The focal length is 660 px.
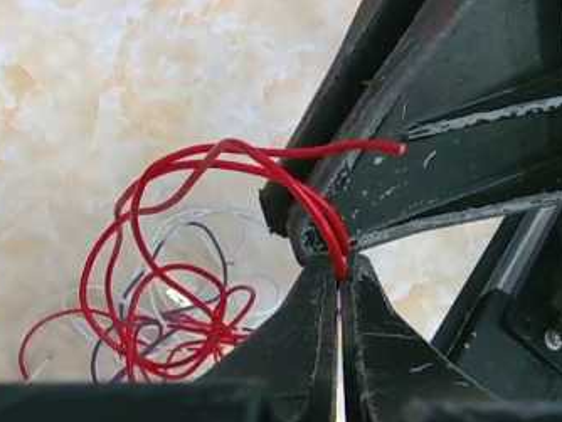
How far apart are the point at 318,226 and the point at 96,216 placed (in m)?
0.243

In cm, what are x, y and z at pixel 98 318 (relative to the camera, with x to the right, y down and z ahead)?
(-9.0, 5.3, 33.8)

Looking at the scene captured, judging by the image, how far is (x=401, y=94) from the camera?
136mm

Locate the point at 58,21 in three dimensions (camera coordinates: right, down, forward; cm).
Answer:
(-13.0, -11.2, 39.2)

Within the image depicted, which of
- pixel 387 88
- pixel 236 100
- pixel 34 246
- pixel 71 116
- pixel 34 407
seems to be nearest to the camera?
pixel 34 407

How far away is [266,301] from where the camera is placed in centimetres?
37.2

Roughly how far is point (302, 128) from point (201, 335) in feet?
0.702

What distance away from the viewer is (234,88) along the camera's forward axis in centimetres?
41.7

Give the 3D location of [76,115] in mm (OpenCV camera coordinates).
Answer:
(-113, -54, 374)

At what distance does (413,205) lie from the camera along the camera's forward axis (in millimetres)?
147

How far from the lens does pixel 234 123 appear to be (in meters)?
0.406

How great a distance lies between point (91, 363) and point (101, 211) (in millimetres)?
80

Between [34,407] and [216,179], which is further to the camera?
[216,179]

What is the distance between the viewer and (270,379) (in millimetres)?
80

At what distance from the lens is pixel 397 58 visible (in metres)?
0.138

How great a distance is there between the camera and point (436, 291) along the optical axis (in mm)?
411

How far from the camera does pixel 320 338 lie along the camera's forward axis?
0.095m

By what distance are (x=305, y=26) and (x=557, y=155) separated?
1.076 feet

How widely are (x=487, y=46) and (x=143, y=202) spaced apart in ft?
0.862

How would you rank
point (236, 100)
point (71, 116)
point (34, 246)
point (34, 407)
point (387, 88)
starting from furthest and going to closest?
point (236, 100) > point (71, 116) > point (34, 246) > point (387, 88) > point (34, 407)

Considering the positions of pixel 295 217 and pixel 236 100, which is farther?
pixel 236 100

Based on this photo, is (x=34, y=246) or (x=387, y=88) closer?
(x=387, y=88)

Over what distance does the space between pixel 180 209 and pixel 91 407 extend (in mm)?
344
